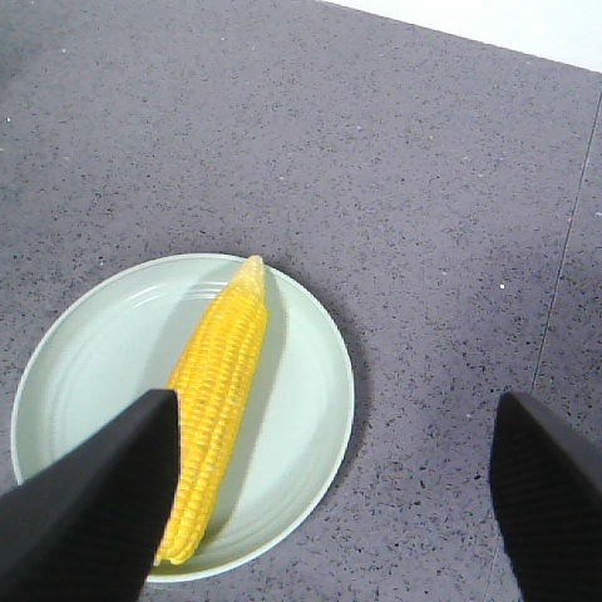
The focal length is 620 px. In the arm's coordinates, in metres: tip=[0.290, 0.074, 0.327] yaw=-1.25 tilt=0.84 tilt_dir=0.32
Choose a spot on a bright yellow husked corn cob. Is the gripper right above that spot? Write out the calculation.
Bright yellow husked corn cob: at (211, 376)
Where the gripper would land: (334, 542)
Error right in the picture ≈ -0.069 m
Error up in the picture ≈ 0.080 m
Picture right, in the arm's axes = (cos(yaw), sin(yaw)) = (cos(-1.25), sin(-1.25)) = (0.315, -0.949)
Picture up, in the arm's axes = (-sin(yaw), cos(yaw)) = (0.949, 0.315)
Move = error right × picture right + error up × picture up = -0.069 × (0.315, -0.949) + 0.080 × (0.949, 0.315) = (0.054, 0.091) m
Goal = tip + move = (0.290, 0.074) + (0.054, 0.091) = (0.344, 0.165) m
Distance to move = √(0.054² + 0.091²) = 0.106 m
Lined up (within 0.02 m)? 0.106 ≥ 0.02, so no
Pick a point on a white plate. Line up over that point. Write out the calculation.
White plate: at (113, 348)
Where the gripper would land: (334, 542)
Error right in the picture ≈ -0.142 m
Error up in the picture ≈ 0.112 m
Picture right, in the arm's axes = (cos(yaw), sin(yaw)) = (cos(-1.25), sin(-1.25)) = (0.315, -0.949)
Picture up, in the arm's axes = (-sin(yaw), cos(yaw)) = (0.949, 0.315)
Move = error right × picture right + error up × picture up = -0.142 × (0.315, -0.949) + 0.112 × (0.949, 0.315) = (0.062, 0.170) m
Goal = tip + move = (0.290, 0.074) + (0.062, 0.170) = (0.352, 0.244) m
Distance to move = √(0.062² + 0.170²) = 0.181 m
Lined up to begin with (within 0.02 m)? 0.181 ≥ 0.02, so no
